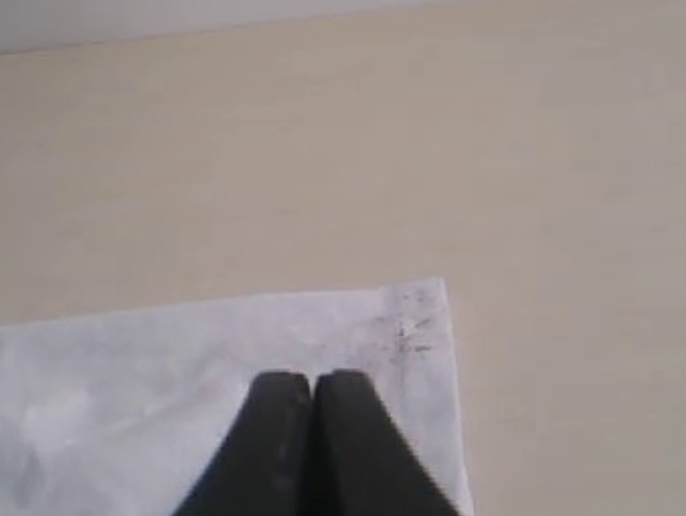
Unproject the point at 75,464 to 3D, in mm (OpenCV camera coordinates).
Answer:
(-92, 71, 351)

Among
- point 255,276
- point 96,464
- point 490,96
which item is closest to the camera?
point 96,464

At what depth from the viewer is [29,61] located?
640mm

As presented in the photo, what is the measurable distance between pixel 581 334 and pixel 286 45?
1.007 ft

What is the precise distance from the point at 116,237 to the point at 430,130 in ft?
0.57

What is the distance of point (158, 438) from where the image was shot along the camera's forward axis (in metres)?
0.36

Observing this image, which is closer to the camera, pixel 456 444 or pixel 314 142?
pixel 456 444

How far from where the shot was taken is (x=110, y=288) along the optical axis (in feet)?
1.47

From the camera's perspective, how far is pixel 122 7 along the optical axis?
2.107 ft

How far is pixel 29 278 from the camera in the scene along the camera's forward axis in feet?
1.51

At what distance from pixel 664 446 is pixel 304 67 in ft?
1.08

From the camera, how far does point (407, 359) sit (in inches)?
15.45

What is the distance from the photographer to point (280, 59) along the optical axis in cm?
60.9

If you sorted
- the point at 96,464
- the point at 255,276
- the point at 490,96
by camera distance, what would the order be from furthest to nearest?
1. the point at 490,96
2. the point at 255,276
3. the point at 96,464

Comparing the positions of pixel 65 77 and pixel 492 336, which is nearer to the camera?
pixel 492 336

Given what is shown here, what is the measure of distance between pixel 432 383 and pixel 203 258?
13.4 centimetres

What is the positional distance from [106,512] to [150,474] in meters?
0.02

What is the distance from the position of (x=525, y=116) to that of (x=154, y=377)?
0.26 m

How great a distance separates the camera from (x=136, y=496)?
339 mm

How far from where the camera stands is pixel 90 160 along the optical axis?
536mm

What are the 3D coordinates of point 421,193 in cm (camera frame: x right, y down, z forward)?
(3.8, -3.2, 48.5)

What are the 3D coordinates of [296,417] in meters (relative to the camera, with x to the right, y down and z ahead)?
(-0.005, 0.016, 0.104)

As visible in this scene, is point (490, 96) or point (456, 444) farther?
point (490, 96)
